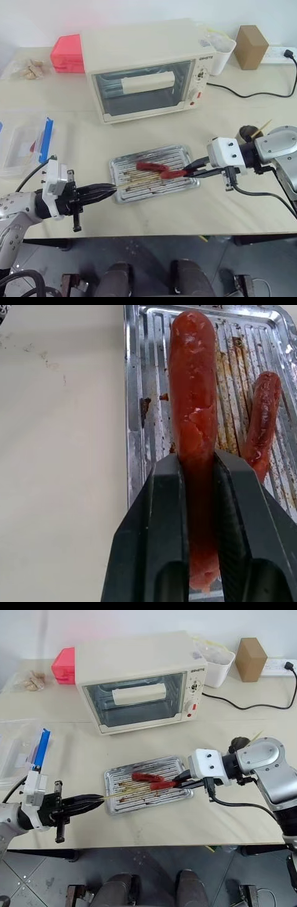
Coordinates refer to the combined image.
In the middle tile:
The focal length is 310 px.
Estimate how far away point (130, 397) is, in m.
0.193
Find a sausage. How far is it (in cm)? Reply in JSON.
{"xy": [195, 417], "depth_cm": 9.0}
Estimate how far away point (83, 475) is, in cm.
17.8
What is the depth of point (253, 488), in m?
0.070
